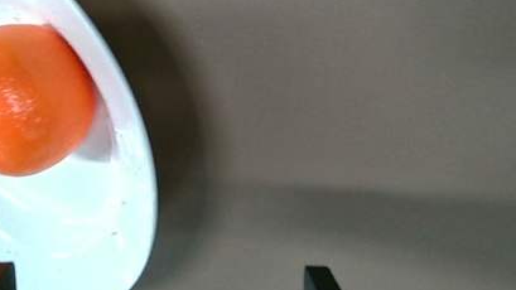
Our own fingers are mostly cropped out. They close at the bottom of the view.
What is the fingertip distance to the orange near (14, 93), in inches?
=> Around 4.2 in, I'd say.
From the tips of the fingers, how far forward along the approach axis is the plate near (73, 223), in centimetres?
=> 12.9 cm ahead.
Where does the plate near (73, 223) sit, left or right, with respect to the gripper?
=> My answer: left.
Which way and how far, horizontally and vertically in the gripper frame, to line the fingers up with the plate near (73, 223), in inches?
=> The gripper should go 2.4 in to the left and 1.2 in down.
